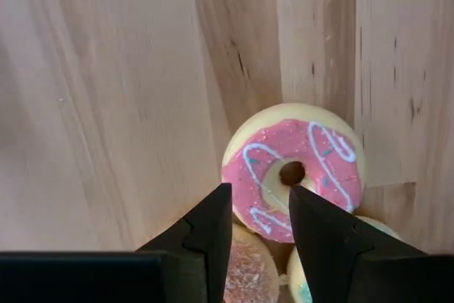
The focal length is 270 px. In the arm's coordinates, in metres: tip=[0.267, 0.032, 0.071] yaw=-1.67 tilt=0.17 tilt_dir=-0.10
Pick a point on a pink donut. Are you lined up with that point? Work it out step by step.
Pink donut: pixel (294, 172)
Spot straight below the gripper: (256, 175)
Offset right in the image ≈ 0.025 m
Offset up in the image ≈ -0.003 m
Image right, in the arm's axes = (cos(yaw), sin(yaw)) = (cos(-1.67), sin(-1.67)) = (-0.099, -0.995)
Image up, in the arm's axes = (-sin(yaw), cos(yaw)) = (0.995, -0.099)
Move = offset right × image right + offset up × image up = 0.025 × (-0.099, -0.995) + (-0.003) × (0.995, -0.099) = (-0.005, -0.025) m
New position = tip + move = (0.267, 0.032) + (-0.005, -0.025) = (0.262, 0.007) m
Length of the move = √((-0.005)² + (-0.025)²) = 0.025 m
Lined up (within 0.02 m)? 0.025 ≥ 0.02, so no
